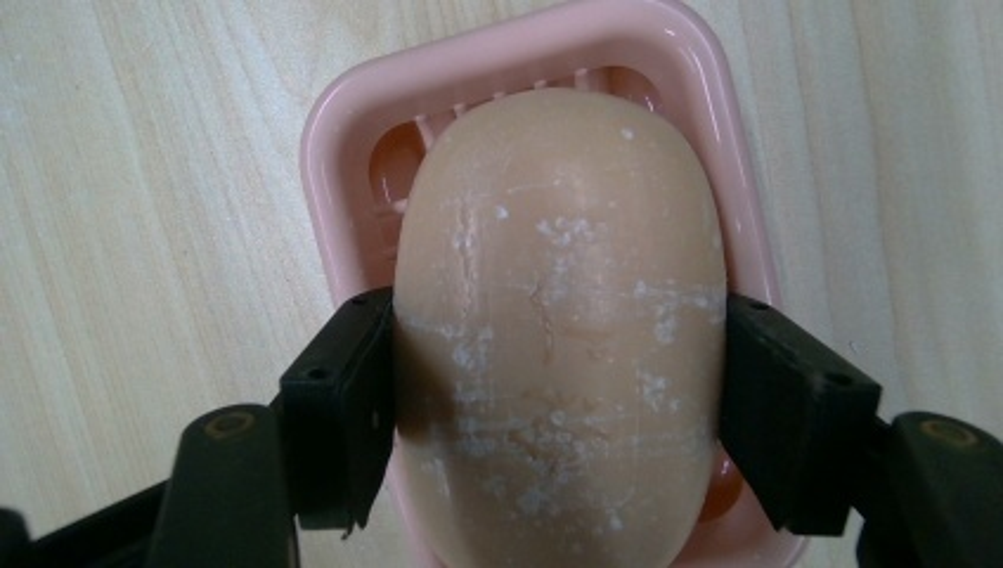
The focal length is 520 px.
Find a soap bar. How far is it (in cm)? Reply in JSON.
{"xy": [559, 280], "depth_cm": 7.2}
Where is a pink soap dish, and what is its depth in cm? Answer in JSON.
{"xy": [625, 48], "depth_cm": 9.6}
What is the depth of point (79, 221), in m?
0.14
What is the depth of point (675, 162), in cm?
7.6
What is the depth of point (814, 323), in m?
0.13
